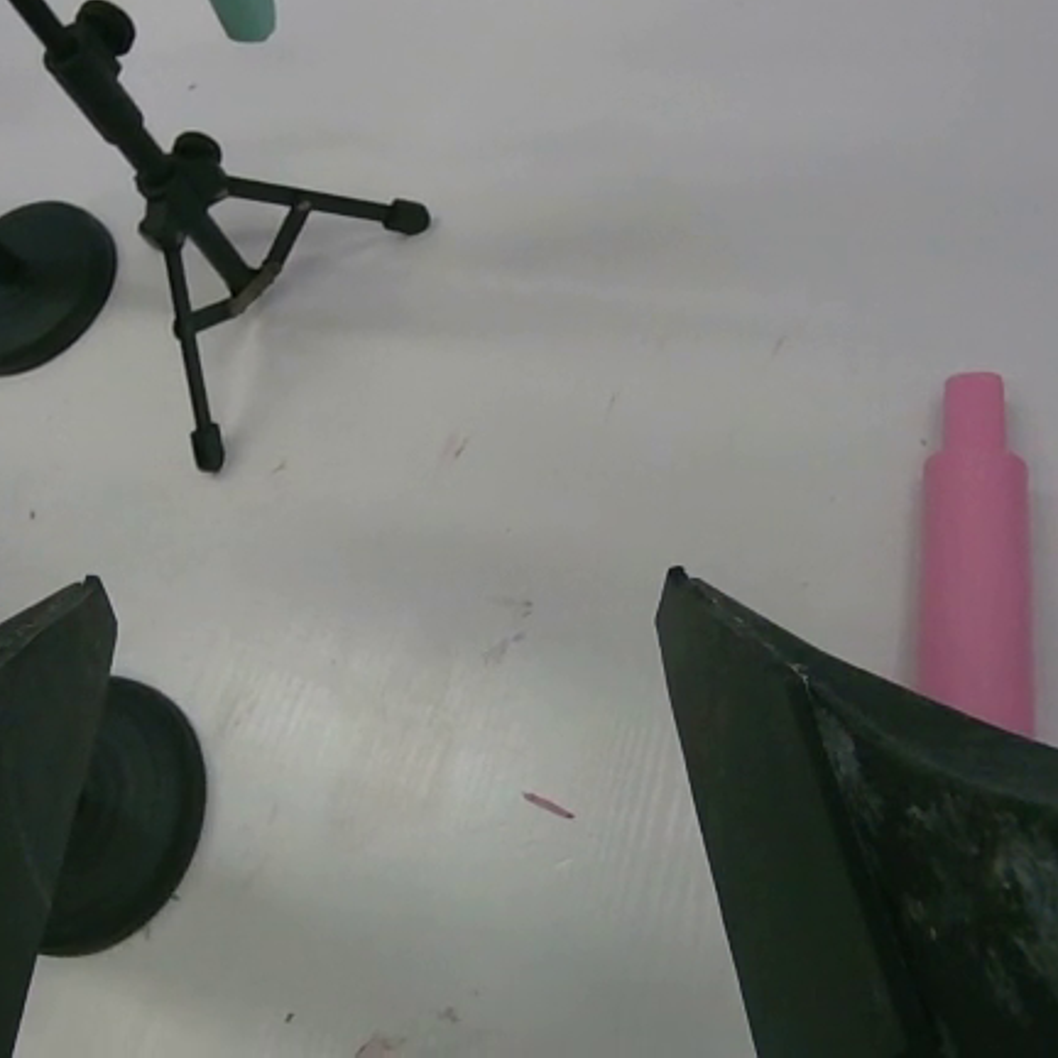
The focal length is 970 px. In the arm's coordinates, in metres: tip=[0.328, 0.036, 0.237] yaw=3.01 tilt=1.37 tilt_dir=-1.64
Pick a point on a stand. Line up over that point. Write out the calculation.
Stand: at (184, 182)
Where the gripper would land: (591, 813)
Error right in the image ≈ -0.132 m
Error up in the image ≈ 0.245 m
Image right, in the arm's axes = (cos(yaw), sin(yaw)) = (cos(3.01), sin(3.01)) = (-0.991, 0.131)
Image up, in the arm's axes = (-sin(yaw), cos(yaw)) = (-0.131, -0.991)
Move = error right · image right + error up · image up = -0.132 · (-0.991, 0.131) + 0.245 · (-0.131, -0.991) = (0.099, -0.260) m
Goal = tip + move = (0.328, 0.036) + (0.099, -0.260) = (0.427, -0.224) m
Length of the move = √(0.099² + (-0.260)²) = 0.278 m
Lined up to begin with (within 0.02 m)? 0.278 ≥ 0.02, so no
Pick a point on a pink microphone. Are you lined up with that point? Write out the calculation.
Pink microphone: at (973, 628)
Where the gripper would land: (591, 813)
Error right in the image ≈ 0.129 m
Error up in the image ≈ 0.043 m
Image right, in the arm's axes = (cos(yaw), sin(yaw)) = (cos(3.01), sin(3.01)) = (-0.991, 0.131)
Image up, in the arm's axes = (-sin(yaw), cos(yaw)) = (-0.131, -0.991)
Move = error right · image right + error up · image up = 0.129 · (-0.991, 0.131) + 0.043 · (-0.131, -0.991) = (-0.133, -0.026) m
Goal = tip + move = (0.328, 0.036) + (-0.133, -0.026) = (0.195, 0.010) m
Length of the move = √((-0.133)² + (-0.026)²) = 0.136 m
Lined up (within 0.02 m)? 0.136 ≥ 0.02, so no
